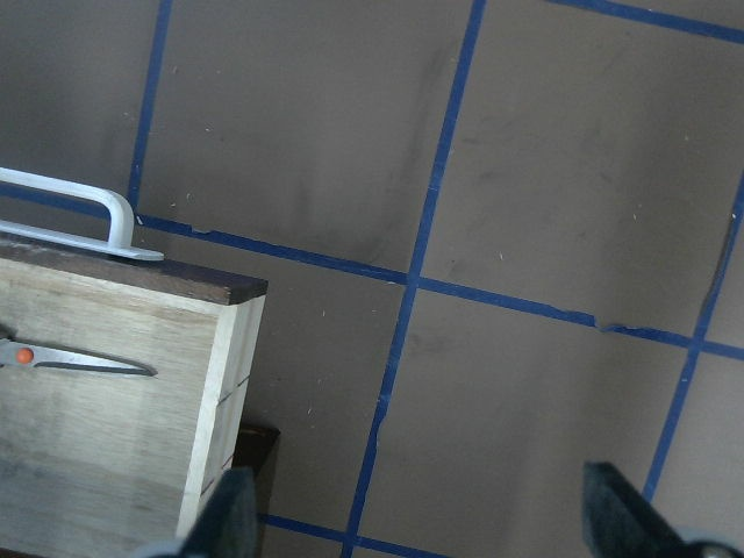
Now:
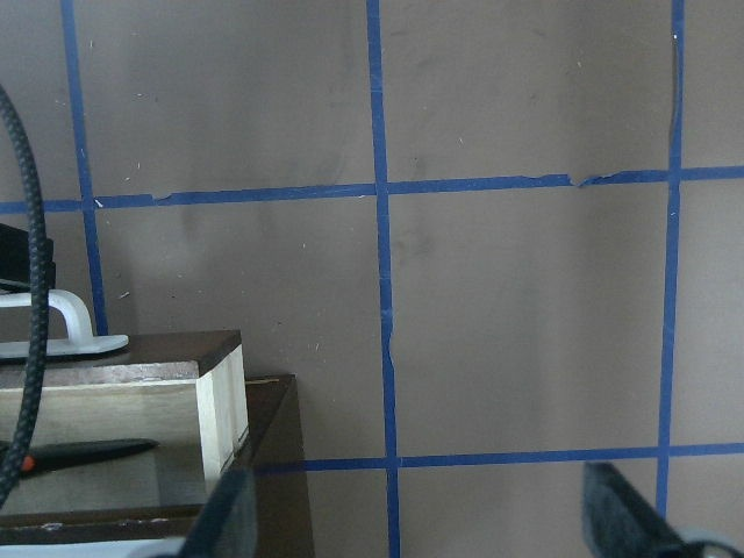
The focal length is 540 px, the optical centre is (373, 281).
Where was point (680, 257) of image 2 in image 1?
[680, 423]
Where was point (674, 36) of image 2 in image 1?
[733, 216]
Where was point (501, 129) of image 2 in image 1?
[542, 257]
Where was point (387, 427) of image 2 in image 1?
[355, 504]
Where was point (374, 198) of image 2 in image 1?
[403, 287]
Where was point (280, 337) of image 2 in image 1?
[277, 392]
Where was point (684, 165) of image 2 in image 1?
[707, 338]
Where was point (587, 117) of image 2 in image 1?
[627, 268]
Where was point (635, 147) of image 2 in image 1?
[665, 308]
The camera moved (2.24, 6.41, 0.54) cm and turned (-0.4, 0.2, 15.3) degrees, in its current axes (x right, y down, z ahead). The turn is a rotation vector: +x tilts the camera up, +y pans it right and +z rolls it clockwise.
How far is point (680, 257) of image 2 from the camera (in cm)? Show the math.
Match in image 1: (680, 423)
Lens distortion: small
With the camera's turn undone = (680, 423) rotated by (0.4, -0.2, -15.3) degrees = (703, 333)
Disparity in y = 333 - 257 = 76 px
Pixels from centre = 333 - 281 = 52 px
Depth = (focal length * move down - pixels from centre * move ahead) / disparity = (540 * 6.41 - 52 * 0.54) / 76 = (3461.4 - 28.08) / 76 = 3433.32 / 76 = 45.2 cm
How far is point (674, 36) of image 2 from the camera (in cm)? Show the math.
Match in image 1: (733, 216)
Lens distortion: small
With the camera's turn undone = (733, 216) rotated by (0.4, -0.2, -15.3) degrees = (700, 120)
Disparity in y = 120 - 36 = 84 px
Pixels from centre = 120 - 281 = -161 px
Depth = (focal length * move down - pixels from centre * move ahead) / disparity = (540 * 6.41 - (-161) * 0.54) / 84 = (3461.4 - (-86.94)) / 84 = 3548.34 / 84 = 42.2 cm
